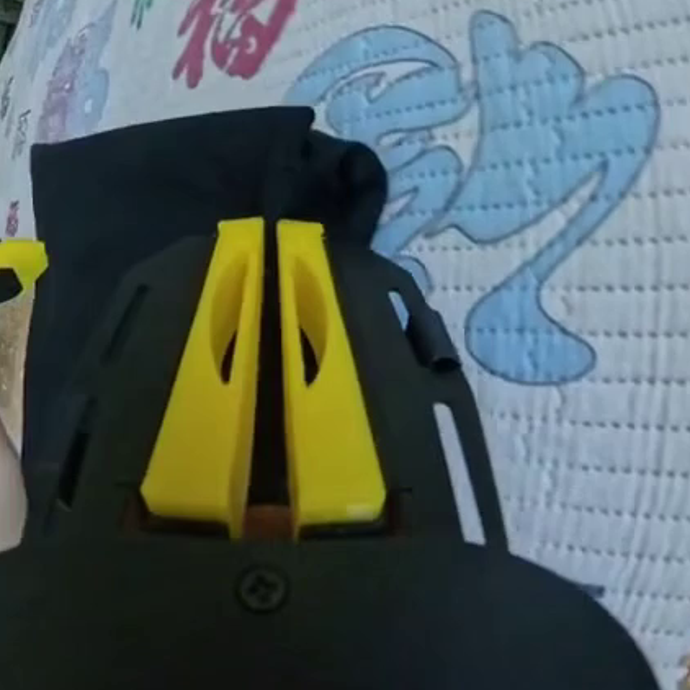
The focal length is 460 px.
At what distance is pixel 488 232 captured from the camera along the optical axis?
0.487 ft

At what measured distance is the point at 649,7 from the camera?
4.16 inches

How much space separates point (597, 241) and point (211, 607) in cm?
13.6

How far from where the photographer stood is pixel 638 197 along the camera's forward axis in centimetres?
12.1

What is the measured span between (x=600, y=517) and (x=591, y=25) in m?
0.157

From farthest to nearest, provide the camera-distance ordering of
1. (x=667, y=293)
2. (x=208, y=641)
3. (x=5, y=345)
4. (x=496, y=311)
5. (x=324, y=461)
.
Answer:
1. (x=5, y=345)
2. (x=496, y=311)
3. (x=667, y=293)
4. (x=324, y=461)
5. (x=208, y=641)

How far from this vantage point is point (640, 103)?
0.115m

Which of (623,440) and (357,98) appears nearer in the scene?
(623,440)

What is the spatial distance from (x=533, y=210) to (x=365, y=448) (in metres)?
0.105

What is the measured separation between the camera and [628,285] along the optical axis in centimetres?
12.6

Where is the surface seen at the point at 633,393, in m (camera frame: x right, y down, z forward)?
(0.087, 0.018, 0.127)

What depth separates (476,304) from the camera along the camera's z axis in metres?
0.153

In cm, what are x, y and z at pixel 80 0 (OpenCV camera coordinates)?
(-29.4, -37.9, 36.1)

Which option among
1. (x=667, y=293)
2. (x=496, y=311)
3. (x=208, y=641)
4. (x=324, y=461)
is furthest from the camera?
(x=496, y=311)

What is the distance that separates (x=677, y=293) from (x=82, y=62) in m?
0.492

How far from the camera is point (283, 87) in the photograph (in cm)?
19.4

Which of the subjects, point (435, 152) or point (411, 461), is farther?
point (435, 152)

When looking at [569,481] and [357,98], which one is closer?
[569,481]

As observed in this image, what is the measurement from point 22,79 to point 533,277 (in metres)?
0.708

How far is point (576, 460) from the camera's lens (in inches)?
5.41

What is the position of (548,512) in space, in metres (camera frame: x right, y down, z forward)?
(0.067, 0.056, 0.143)

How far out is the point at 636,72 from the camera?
114mm

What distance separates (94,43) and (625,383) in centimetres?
48.1
